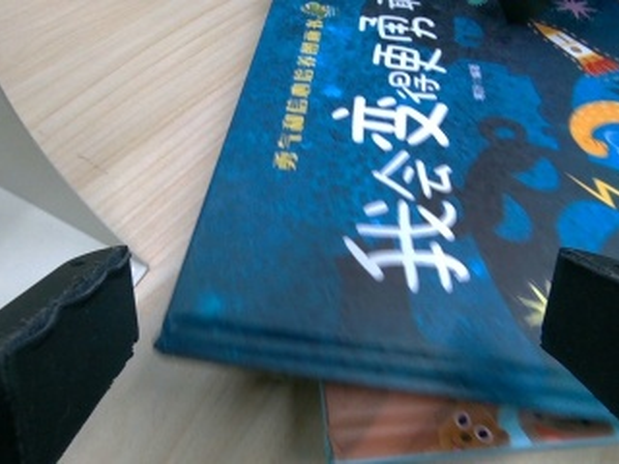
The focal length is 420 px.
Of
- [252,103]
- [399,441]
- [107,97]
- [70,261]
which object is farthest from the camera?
[107,97]

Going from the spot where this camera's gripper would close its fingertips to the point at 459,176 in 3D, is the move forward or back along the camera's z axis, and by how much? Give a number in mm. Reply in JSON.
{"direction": "forward", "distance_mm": 25}

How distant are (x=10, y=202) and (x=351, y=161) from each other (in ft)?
0.46

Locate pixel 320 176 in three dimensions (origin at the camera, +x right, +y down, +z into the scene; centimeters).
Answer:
(0.3, -1.8, 13.6)

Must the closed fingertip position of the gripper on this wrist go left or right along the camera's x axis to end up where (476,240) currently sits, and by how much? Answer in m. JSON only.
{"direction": "right", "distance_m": 0.042}

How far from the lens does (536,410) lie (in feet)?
0.34

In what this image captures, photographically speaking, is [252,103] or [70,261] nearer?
[70,261]

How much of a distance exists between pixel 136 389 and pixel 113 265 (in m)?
0.08

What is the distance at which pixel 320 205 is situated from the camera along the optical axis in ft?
0.43

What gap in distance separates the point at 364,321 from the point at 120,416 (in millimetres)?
84

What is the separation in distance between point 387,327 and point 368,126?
75mm

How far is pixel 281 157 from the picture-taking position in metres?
0.13

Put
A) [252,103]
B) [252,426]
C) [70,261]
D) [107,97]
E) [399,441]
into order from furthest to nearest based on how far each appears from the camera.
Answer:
1. [107,97]
2. [252,103]
3. [252,426]
4. [399,441]
5. [70,261]

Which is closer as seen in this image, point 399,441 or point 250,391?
point 399,441

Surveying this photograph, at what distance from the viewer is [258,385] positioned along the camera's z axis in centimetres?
13.9

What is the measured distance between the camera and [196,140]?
0.20 m

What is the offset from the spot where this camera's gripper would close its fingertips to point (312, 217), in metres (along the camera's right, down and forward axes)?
(-0.007, -0.012, 0.014)

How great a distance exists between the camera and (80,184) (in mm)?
178

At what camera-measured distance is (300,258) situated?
11.9cm

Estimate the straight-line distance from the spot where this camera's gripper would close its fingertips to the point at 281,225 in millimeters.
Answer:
22

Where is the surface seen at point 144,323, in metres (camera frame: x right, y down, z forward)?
(-0.058, 0.032, 0.147)

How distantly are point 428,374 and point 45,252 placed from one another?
144 mm

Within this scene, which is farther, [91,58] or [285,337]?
[91,58]

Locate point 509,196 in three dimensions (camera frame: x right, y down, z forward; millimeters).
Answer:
(64, -11, 135)

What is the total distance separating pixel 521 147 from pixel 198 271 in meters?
0.12

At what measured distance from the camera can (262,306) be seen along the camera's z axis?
11.1 cm

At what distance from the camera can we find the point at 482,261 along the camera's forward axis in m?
0.12
